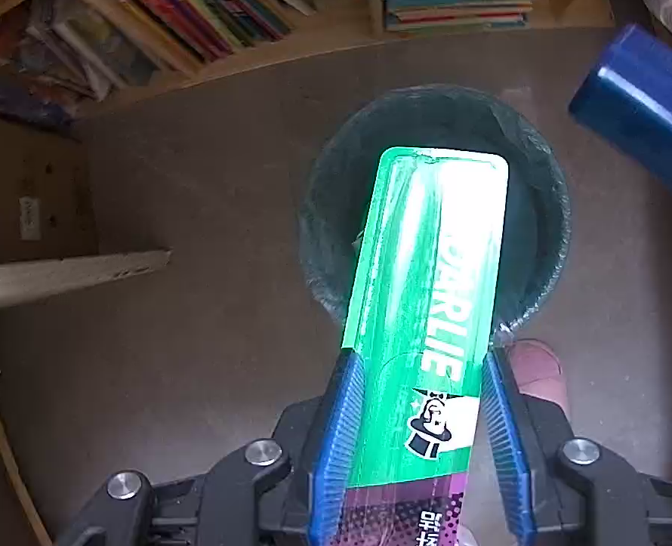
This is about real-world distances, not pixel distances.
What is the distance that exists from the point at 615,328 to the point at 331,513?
713mm

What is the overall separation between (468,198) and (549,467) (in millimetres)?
82

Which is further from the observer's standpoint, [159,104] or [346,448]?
[159,104]

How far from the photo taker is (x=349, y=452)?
100 millimetres

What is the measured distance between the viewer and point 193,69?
65.1cm

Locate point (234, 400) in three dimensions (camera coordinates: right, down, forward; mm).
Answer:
(-167, 201, 714)

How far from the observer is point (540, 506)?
0.208ft

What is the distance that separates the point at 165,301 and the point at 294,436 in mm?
680

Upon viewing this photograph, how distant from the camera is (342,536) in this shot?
0.356 ft

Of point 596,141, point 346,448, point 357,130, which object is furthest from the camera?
point 596,141

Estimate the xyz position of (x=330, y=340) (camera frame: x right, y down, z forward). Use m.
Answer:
(-0.010, 0.101, 0.691)

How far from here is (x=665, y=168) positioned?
0.104 m

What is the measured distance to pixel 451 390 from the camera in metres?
0.118

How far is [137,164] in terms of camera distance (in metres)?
0.705

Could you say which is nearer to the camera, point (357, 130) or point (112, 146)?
point (357, 130)

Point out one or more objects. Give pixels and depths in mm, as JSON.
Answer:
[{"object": "bin", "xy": [540, 208], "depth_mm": 423}, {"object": "bookshelf", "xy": [375, 5], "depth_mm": 528}, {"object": "toothbrush pack", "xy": [427, 314], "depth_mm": 124}]

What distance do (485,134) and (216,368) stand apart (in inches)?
20.76

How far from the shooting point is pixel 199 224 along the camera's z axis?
2.296 ft
